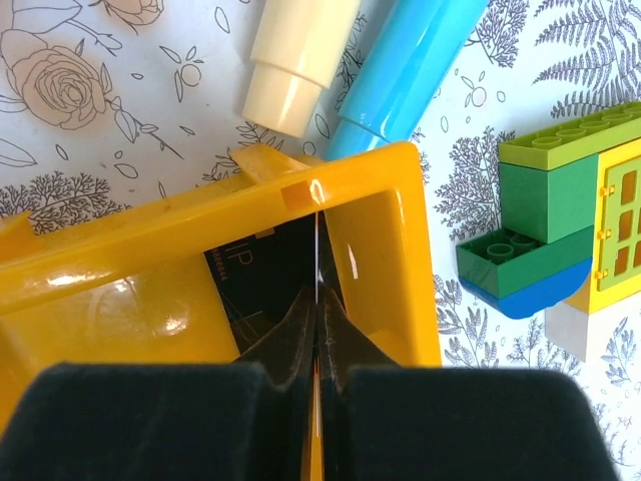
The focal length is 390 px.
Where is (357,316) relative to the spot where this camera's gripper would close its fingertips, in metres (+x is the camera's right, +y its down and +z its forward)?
(0.018, 0.012, 0.028)

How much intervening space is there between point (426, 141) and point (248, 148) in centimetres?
8.7

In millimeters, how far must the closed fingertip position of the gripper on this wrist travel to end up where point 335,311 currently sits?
33

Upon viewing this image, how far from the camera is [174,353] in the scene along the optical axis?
0.180m

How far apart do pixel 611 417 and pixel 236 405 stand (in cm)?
42.5

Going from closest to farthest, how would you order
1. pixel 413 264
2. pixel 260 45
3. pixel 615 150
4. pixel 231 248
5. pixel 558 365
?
pixel 413 264
pixel 260 45
pixel 231 248
pixel 615 150
pixel 558 365

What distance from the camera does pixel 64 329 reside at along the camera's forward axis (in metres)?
0.160

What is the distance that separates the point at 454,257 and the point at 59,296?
0.189 metres

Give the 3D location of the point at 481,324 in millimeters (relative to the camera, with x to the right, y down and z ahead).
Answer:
(100, 50, 245)

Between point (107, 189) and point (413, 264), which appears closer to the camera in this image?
point (413, 264)

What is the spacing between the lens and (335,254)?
0.173 metres

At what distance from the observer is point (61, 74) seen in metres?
0.135

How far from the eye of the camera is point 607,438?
1.141 ft

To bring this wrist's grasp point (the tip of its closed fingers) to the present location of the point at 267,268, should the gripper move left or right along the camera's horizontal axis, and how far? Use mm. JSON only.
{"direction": "left", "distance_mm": 22}

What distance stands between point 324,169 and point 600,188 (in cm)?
17.3

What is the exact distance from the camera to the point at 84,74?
13.7 centimetres

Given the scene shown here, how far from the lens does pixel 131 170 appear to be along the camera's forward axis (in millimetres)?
152

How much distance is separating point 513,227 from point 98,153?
0.668 ft

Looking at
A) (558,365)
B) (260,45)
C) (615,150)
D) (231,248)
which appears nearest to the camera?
(260,45)

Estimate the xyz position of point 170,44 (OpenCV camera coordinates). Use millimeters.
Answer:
(-55, -73, 143)

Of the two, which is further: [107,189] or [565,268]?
[565,268]

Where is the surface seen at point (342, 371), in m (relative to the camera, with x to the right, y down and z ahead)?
(0.004, 0.024, 0.074)

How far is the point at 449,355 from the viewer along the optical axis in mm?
245

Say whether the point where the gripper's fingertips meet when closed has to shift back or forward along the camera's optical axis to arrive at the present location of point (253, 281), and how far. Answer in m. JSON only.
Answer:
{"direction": "forward", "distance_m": 0.025}

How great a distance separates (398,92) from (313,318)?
0.093m

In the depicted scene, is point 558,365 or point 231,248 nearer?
point 231,248

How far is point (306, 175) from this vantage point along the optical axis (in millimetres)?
95
